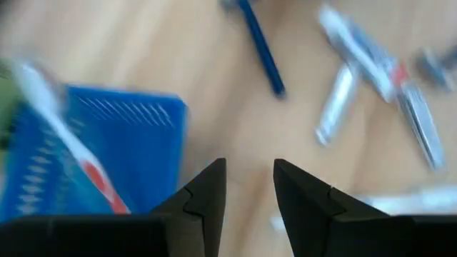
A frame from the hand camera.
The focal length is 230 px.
Input: Need the vertical delta between the gripper's pointing axis and the toothbrush located at <36, 81> in tool coordinates. In mm, please. Use a full sentence.
Output: The up/down offset of the toothbrush located at <36, 81> from the tool axis, in the tool frame, is 35 millimetres up.
Input: Operator check: the toothbrush located at <36, 81> left or right of TCP? Use a full sentence.
Output: With respect to the fingers, the toothbrush located at <36, 81> is located on the left.
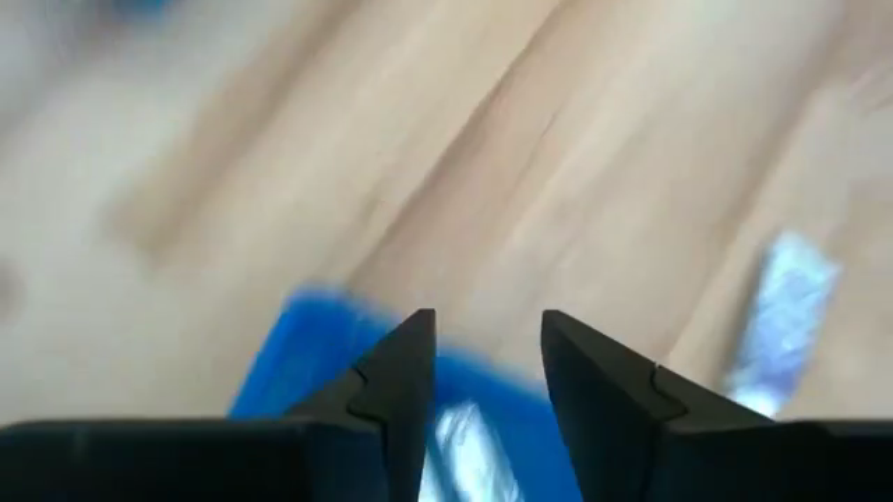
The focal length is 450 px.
Input: Operator check: the blue basket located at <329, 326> left or right of TCP? Use a full sentence.
Output: With respect to the fingers, the blue basket is located on the left.
